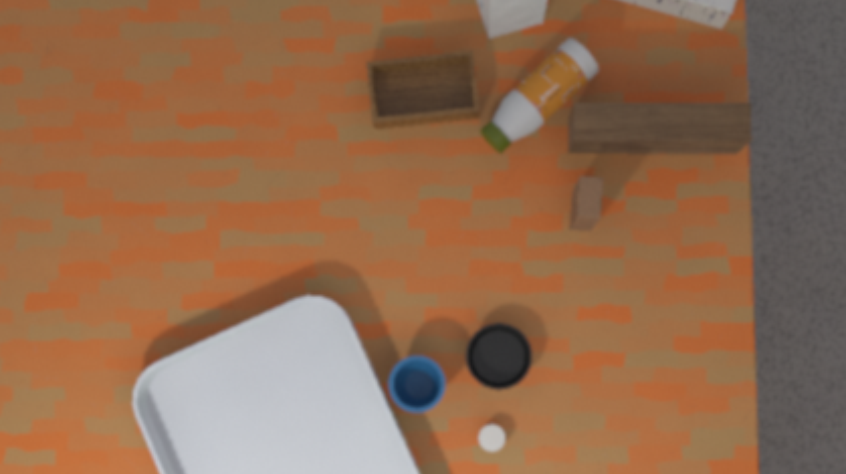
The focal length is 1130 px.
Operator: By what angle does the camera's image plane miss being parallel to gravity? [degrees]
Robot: ~82°.
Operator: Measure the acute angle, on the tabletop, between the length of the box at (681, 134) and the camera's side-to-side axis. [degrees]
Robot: ~0°.
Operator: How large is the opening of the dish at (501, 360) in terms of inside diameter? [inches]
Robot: ~2.3 inches.
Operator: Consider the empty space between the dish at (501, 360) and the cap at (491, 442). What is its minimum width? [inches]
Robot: ~1.3 inches.
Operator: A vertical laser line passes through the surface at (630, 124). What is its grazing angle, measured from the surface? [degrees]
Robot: ~90°.
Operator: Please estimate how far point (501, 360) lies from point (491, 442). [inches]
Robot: ~3.1 inches.
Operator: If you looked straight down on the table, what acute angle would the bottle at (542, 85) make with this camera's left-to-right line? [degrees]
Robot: ~43°.
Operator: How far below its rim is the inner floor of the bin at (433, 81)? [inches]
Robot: ~0.9 inches.
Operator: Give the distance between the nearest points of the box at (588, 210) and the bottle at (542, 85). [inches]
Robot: ~2.6 inches.
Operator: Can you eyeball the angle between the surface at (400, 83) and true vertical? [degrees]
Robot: ~90°.
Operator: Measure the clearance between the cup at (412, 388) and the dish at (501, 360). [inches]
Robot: ~1.0 inches.
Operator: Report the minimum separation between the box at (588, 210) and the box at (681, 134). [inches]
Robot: ~1.5 inches.
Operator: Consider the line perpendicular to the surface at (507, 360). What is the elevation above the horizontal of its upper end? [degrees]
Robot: ~90°.
